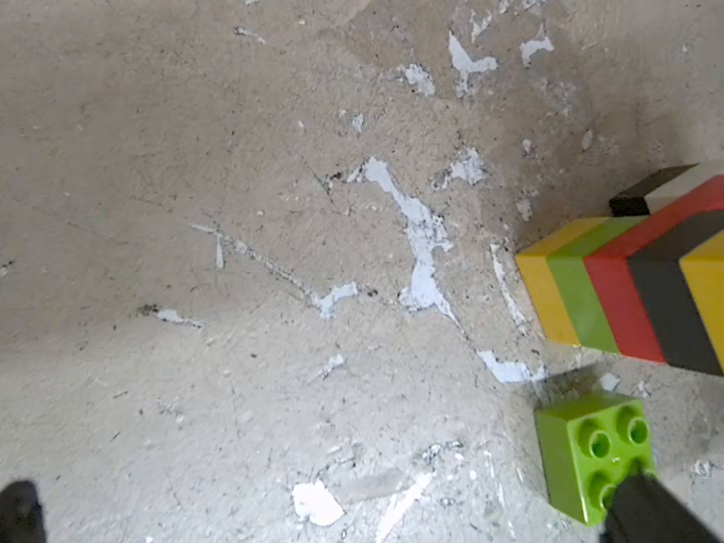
depth of the spot at (692, 525) = 9.1 cm
the spot at (633, 303) distance from viewpoint = 20.3 cm
the spot at (665, 115) depth (from camera) = 27.7 cm
farther from lens, the spot at (49, 89) or the spot at (454, 518) = The spot at (454, 518)
